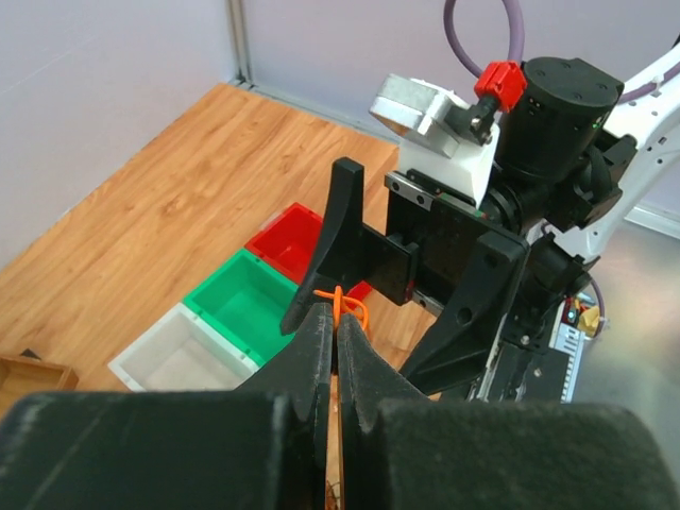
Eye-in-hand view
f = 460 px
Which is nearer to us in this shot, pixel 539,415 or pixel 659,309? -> pixel 539,415
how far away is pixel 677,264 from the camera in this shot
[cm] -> 79.9
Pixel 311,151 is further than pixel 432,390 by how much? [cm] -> 65.9
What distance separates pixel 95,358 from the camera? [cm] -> 65.1
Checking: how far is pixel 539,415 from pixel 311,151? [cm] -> 92.6
